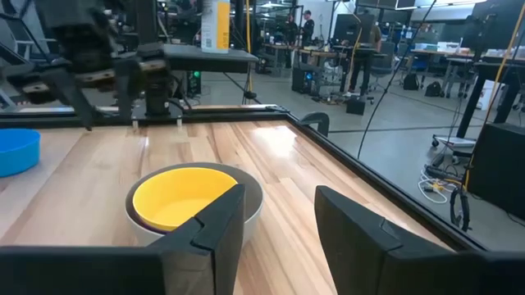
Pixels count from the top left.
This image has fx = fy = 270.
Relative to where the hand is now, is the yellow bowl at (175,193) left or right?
Left
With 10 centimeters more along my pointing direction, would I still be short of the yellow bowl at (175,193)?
Yes
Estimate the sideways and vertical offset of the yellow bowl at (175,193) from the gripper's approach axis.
Left by 12.5 centimeters / down by 12.7 centimeters
